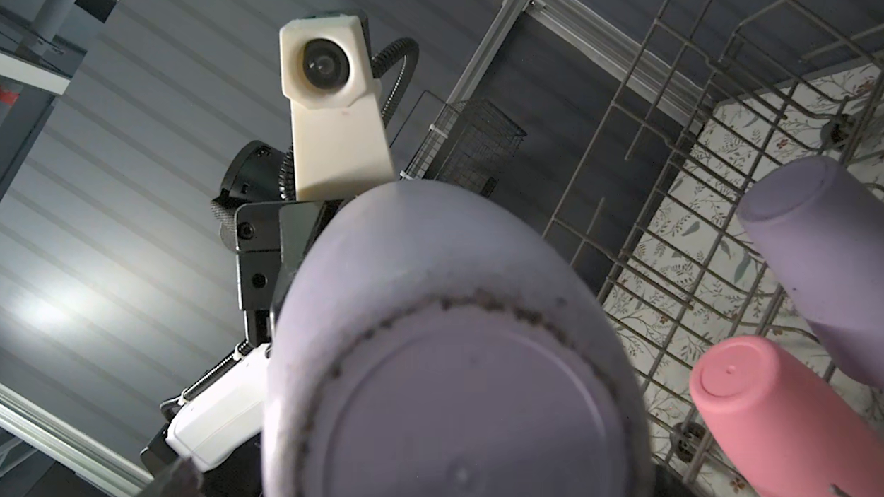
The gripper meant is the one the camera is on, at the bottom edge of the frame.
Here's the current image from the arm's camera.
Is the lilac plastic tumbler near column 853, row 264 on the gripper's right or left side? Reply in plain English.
Aligning the TCP with the lilac plastic tumbler near column 853, row 264 requires a shift to the right.

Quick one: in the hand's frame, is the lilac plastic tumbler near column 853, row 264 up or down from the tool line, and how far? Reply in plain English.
The gripper's vertical error to the lilac plastic tumbler near column 853, row 264, expressed in its own frame, is 56 mm down.

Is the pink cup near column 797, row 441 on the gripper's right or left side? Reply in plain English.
Aligning the TCP with the pink cup near column 797, row 441 requires a shift to the right.

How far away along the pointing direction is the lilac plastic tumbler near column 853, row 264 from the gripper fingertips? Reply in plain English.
The fingertips would come level with the lilac plastic tumbler near column 853, row 264 after a forward move of 174 mm.

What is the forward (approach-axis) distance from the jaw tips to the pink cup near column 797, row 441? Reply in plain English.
The axial distance from the jaws to the pink cup near column 797, row 441 is 127 mm.

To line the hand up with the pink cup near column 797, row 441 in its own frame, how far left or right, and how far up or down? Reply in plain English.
In the gripper's frame, pointing the fingers straight at the pink cup near column 797, row 441 calls for a shift of 212 mm right and 137 mm down.

